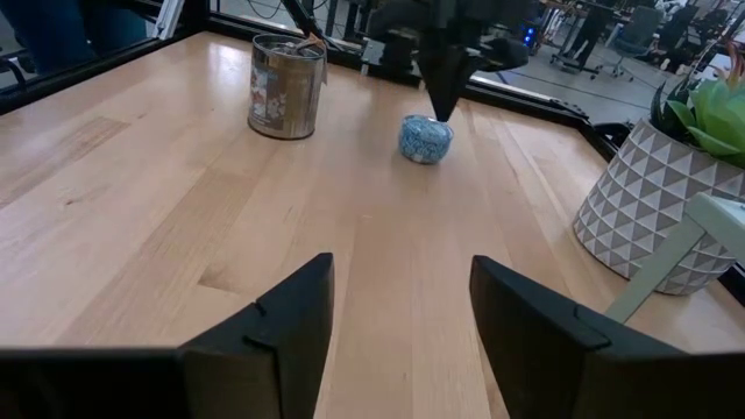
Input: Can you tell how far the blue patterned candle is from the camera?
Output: Around 426 mm.
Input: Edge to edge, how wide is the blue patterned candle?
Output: Around 59 mm.
